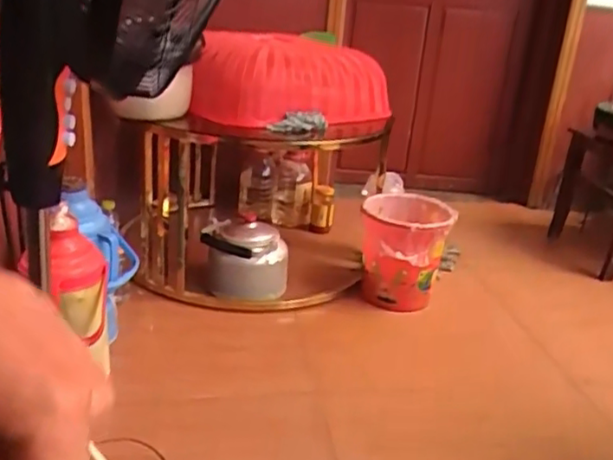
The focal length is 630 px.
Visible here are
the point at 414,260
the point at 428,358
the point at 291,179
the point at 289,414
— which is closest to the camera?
the point at 289,414

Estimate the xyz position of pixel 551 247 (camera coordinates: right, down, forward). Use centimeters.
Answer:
(79.0, 5.7, 204.4)

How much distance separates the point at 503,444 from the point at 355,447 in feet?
0.955

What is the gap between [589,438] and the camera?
1.208 metres

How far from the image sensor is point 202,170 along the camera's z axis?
212.0cm

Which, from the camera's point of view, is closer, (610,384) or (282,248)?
(610,384)

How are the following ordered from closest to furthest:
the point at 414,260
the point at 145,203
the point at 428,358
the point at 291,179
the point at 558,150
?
the point at 428,358 < the point at 414,260 < the point at 145,203 < the point at 291,179 < the point at 558,150

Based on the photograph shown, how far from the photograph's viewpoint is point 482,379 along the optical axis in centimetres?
134.5

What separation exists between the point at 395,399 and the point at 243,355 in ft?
1.140

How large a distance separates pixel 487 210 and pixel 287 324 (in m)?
1.063

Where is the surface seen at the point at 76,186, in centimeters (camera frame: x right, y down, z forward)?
(-45.0, -8.6, 123.8)

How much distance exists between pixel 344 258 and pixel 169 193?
1.808 ft

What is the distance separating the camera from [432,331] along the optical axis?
148.6 centimetres

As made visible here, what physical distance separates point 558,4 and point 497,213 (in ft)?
3.160

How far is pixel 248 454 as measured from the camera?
112.6 centimetres

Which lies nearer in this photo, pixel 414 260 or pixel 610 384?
pixel 610 384

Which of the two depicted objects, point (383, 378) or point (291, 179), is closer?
point (383, 378)

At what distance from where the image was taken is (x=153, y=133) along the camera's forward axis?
1449 millimetres

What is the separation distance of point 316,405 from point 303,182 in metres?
0.934

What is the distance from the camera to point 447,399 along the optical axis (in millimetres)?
1294

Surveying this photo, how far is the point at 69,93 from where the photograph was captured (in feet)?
1.999

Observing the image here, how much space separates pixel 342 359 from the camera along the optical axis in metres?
1.365

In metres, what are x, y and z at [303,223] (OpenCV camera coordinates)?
(-0.010, -0.022, 2.150)
